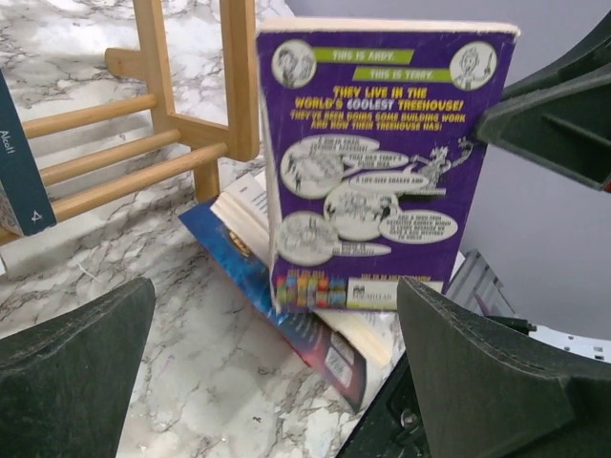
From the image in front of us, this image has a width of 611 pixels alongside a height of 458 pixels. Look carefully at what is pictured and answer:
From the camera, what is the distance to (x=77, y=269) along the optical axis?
1.186 feet

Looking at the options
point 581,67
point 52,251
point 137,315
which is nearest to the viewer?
point 137,315

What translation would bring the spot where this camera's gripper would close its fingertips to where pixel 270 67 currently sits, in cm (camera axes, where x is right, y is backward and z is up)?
(-0.7, -6.5, 10.4)

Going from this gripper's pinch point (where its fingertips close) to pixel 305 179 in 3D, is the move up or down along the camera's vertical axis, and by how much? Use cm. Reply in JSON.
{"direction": "up", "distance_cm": 5.0}

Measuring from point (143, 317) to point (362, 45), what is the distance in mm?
163

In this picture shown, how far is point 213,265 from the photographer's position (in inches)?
17.62

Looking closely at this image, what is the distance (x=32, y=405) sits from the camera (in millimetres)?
77

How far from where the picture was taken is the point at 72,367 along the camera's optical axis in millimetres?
91

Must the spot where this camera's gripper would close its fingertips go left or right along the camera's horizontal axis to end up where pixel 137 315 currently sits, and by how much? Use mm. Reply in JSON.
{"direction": "left", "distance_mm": 42}

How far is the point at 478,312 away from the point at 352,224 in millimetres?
551

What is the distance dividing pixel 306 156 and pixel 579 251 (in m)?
0.652

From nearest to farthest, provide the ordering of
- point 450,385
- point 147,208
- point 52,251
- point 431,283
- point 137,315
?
1. point 450,385
2. point 137,315
3. point 431,283
4. point 52,251
5. point 147,208

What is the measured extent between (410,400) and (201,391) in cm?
27.9

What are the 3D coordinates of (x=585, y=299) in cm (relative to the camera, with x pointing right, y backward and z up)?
(48.8, -72.5, -12.2)

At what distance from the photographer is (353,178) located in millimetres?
250

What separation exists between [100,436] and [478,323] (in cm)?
10.0

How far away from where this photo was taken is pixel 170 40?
548mm

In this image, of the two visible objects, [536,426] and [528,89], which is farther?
[528,89]

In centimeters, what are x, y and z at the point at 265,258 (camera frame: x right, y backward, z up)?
(-3.0, -30.8, -2.2)

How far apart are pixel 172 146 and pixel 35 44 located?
0.560 ft

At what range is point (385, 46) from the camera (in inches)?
8.18

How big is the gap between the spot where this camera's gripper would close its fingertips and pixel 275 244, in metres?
0.131

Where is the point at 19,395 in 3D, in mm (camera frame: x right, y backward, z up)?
(-52, -73, -30)

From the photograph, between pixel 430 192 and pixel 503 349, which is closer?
pixel 503 349

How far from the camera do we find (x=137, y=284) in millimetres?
132

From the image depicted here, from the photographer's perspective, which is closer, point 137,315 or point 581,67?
point 137,315

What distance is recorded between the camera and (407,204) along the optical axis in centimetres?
26.0
